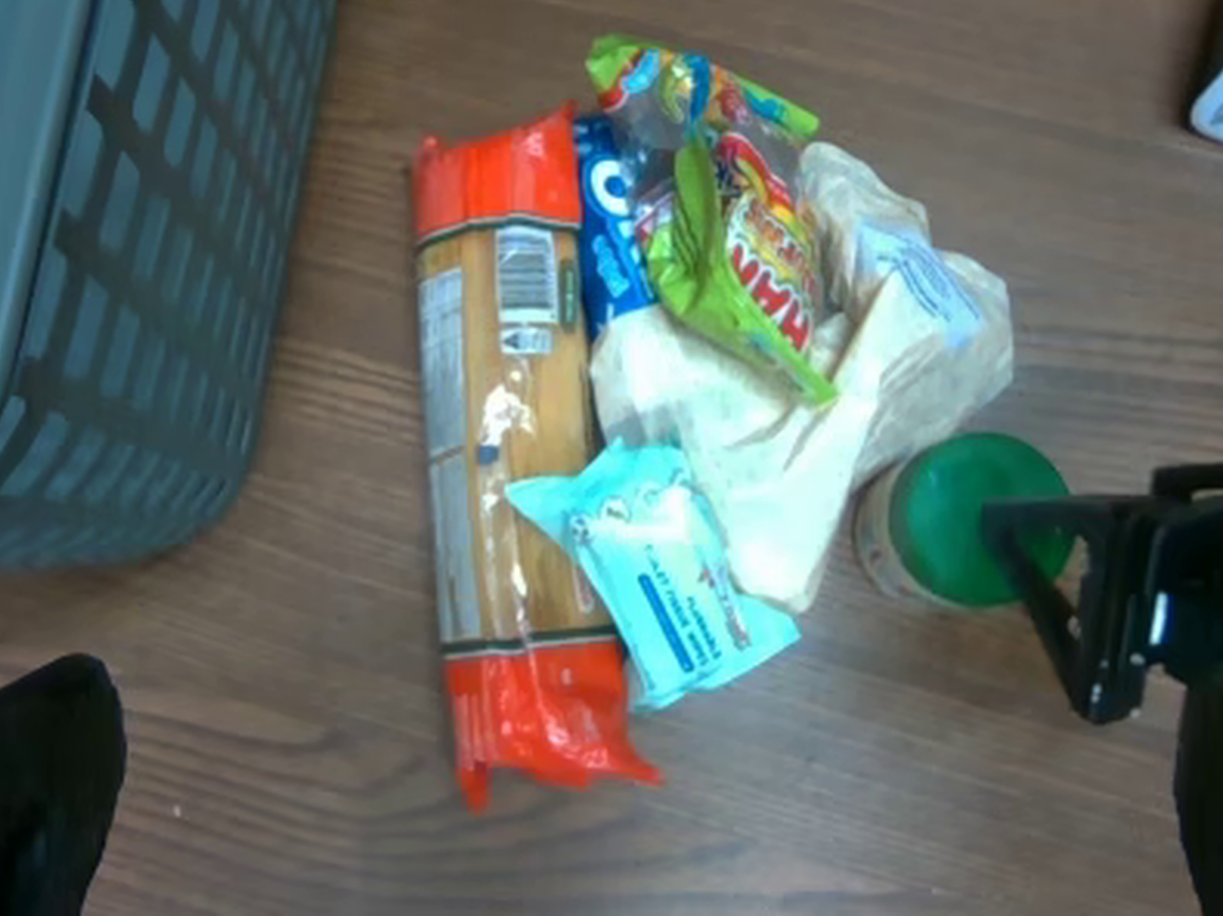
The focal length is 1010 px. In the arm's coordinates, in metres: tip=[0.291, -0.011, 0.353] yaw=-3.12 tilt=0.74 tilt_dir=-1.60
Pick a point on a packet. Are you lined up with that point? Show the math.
Packet: pixel (623, 515)
Where the gripper would land if lowered vertically: (589, 667)
Offset right in the picture ≈ 0.011 m
Offset up in the picture ≈ 0.058 m
Picture right, in the arm's axes = (cos(yaw), sin(yaw)) = (cos(-3.12), sin(-3.12)) = (-1.000, -0.022)
Picture up, in the arm's axes = (-sin(yaw), cos(yaw)) = (0.022, -1.000)
Move = offset right × picture right + offset up × picture up = 0.011 × (-1.000, -0.022) + 0.058 × (0.022, -1.000) = (-0.010, -0.058) m
Goal = tip + move = (0.291, -0.011) + (-0.010, -0.058) = (0.281, -0.069) m
Distance to move = √((-0.010)² + (-0.058)²) = 0.059 m
Lined up (within 0.02 m)? 0.059 ≥ 0.02, so no
